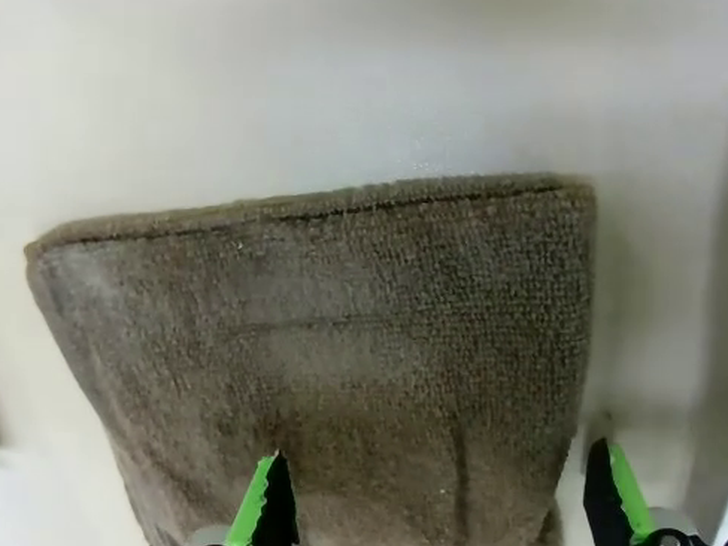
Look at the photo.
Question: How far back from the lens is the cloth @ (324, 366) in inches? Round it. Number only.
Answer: 5

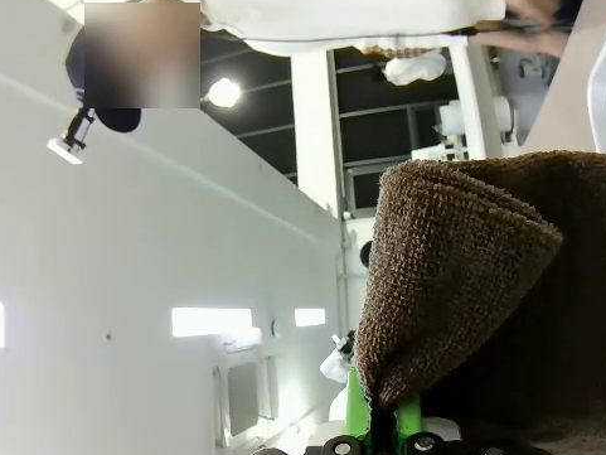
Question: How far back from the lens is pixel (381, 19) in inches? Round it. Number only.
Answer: 28

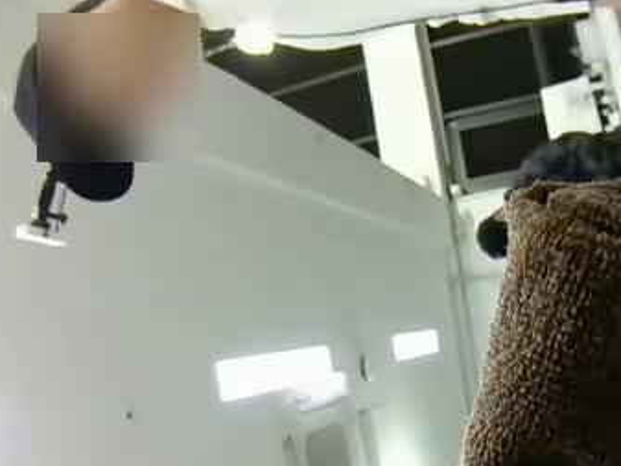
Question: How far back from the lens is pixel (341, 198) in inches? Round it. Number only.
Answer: 168

